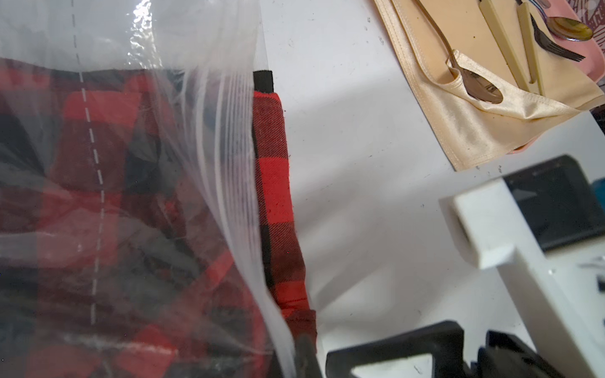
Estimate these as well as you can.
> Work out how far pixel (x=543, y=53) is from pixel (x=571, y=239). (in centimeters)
Around 37.6 centimeters.
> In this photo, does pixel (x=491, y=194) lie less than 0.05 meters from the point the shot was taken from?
No
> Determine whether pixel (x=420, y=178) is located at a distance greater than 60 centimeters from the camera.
No
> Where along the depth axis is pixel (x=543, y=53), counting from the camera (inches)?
14.4 inches from the camera.
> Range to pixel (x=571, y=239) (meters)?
I'd say 0.104 meters.
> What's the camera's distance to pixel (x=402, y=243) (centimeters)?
The camera is 24.7 centimeters from pixel (x=402, y=243).
